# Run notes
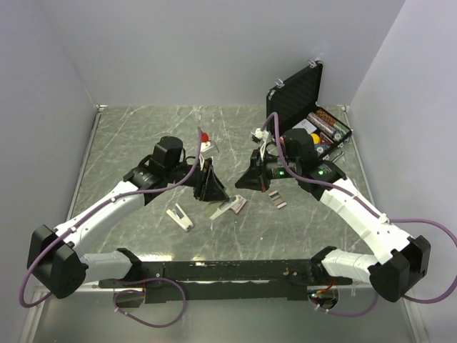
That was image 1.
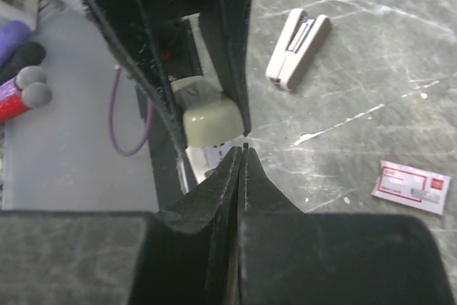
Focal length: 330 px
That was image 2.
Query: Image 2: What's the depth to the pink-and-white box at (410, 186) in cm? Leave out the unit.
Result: 33.3
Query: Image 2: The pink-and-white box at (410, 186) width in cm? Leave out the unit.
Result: 3.9
